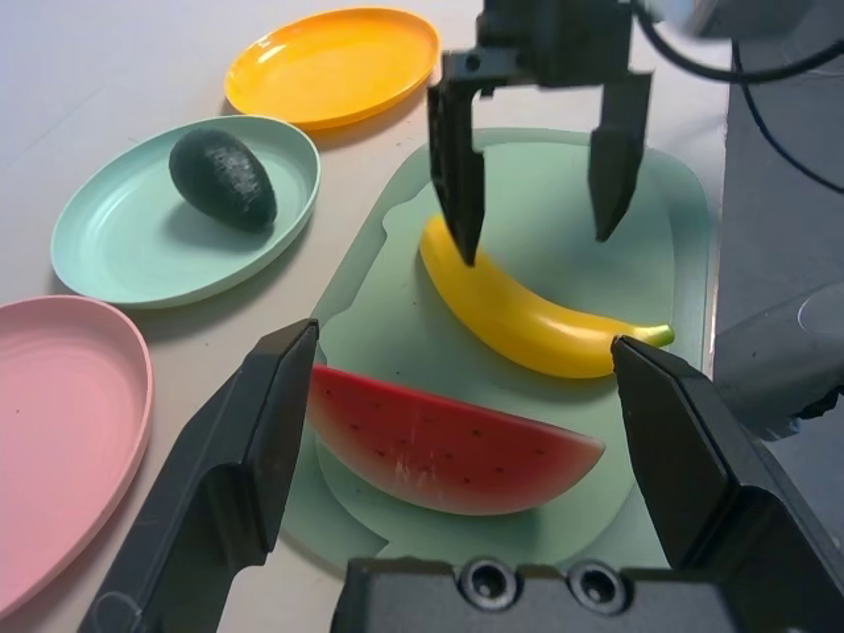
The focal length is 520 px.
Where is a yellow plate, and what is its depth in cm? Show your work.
Location: (332, 69)
Opposite edges: (226, 90), (440, 47)
Size in pixels = √((440 - 226)² + (90 - 47)²) = 218 px
Real size ≈ 19.1 cm
Depth = focal length × real size / size in pixels = 520 × 19.1 / 218 = 45.6 cm
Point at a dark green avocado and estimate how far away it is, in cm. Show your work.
Location: (215, 172)
Opposite edges: (171, 151), (275, 203)
Size in pixels = √((275 - 171)² + (203 - 151)²) = 116 px
Real size ≈ 7.3 cm
Depth = focal length × real size / size in pixels = 520 × 7.3 / 116 = 32.7 cm
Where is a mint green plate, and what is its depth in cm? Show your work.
Location: (133, 247)
Opposite edges: (56, 269), (318, 159)
Size in pixels = √((318 - 56)² + (269 - 159)²) = 284 px
Real size ≈ 18.1 cm
Depth = focal length × real size / size in pixels = 520 × 18.1 / 284 = 33.1 cm
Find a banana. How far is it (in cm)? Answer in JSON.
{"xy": [558, 342], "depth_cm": 23.7}
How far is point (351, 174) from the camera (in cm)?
38.0
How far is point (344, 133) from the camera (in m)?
0.415
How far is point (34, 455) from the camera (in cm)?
26.5
